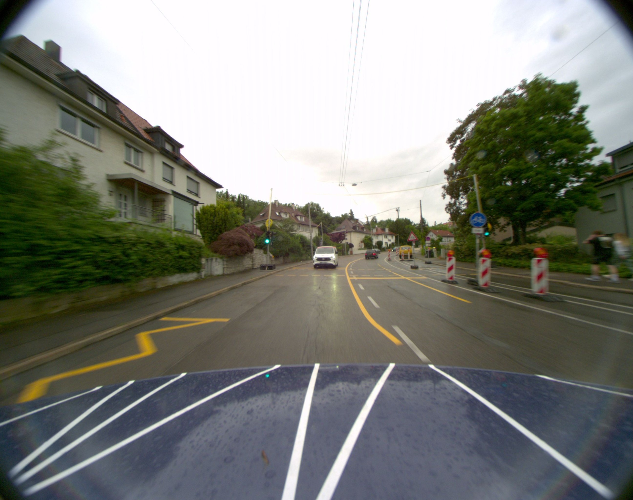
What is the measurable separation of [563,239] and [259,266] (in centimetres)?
3083

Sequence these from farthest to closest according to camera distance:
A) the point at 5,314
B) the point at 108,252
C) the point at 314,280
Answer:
1. the point at 314,280
2. the point at 108,252
3. the point at 5,314

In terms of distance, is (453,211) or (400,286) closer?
(400,286)

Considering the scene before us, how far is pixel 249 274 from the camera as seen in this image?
1452 centimetres

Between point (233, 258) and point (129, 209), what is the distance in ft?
21.4

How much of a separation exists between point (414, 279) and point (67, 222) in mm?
13763

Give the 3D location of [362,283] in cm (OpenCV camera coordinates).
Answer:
(225, 155, 1113)

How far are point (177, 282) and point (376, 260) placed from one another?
82.1ft

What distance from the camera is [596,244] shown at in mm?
7908

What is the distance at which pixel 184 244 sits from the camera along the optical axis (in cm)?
986

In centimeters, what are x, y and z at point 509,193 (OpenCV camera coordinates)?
(1152, -352, 1336)

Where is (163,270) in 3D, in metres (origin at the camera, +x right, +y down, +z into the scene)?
(-6.05, 0.70, 8.72)

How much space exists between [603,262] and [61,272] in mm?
16389

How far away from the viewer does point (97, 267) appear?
616 cm

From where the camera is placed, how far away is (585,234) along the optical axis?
17.1m

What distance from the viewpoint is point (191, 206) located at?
16.4 m

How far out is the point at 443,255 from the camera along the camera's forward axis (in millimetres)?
25617

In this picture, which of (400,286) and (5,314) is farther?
(400,286)

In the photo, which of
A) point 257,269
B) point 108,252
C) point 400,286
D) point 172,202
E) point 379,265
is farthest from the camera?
point 379,265

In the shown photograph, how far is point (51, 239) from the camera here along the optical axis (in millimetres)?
5064

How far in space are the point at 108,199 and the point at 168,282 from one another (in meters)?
7.08

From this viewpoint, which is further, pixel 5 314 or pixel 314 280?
pixel 314 280

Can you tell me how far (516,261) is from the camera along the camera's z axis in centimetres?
1390
